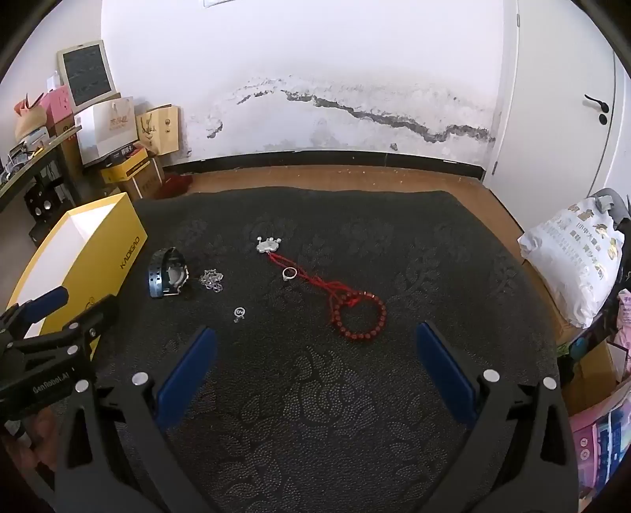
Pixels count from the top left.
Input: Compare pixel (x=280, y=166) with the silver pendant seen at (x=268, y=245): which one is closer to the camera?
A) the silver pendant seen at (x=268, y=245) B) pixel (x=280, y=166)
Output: A) the silver pendant seen at (x=268, y=245)
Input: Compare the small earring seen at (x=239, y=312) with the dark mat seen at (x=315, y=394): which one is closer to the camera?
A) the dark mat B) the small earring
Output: A) the dark mat
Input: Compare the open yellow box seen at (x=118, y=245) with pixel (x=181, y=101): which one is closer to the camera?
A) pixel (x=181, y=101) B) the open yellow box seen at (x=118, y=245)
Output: B) the open yellow box seen at (x=118, y=245)
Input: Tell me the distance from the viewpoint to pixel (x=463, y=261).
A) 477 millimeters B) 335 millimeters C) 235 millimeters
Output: B) 335 millimeters
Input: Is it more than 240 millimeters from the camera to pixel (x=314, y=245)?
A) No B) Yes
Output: B) Yes
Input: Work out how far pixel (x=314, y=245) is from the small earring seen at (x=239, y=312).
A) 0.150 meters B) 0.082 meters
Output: A) 0.150 meters
